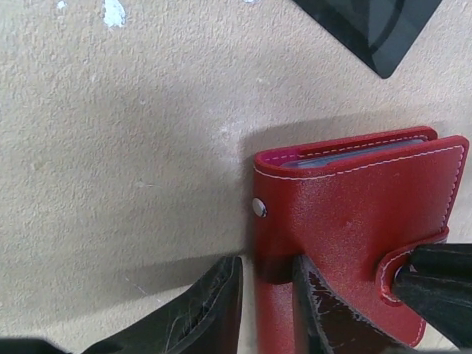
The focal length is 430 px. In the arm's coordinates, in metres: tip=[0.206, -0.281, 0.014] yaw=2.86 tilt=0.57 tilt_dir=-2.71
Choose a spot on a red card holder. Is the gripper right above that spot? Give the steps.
Red card holder: pixel (354, 208)
Where the gripper would land: (266, 264)
Error right in the picture: about 0.029 m
Error up in the picture: about 0.019 m
Picture right, in the arm's axes = (cos(yaw), sin(yaw)) = (cos(2.86), sin(2.86)) = (-0.961, 0.278)
Picture up, in the arm's axes = (-sin(yaw), cos(yaw)) = (-0.278, -0.961)
Move = error right * picture right + error up * picture up = 0.029 * (-0.961, 0.278) + 0.019 * (-0.278, -0.961) = (-0.033, -0.010) m
Target = tip + move = (0.206, -0.281) + (-0.033, -0.010) = (0.173, -0.291) m
Length of the move = sqrt((-0.033)^2 + (-0.010)^2) = 0.034 m
Lined up (within 0.02 m)? 0.034 >= 0.02, so no
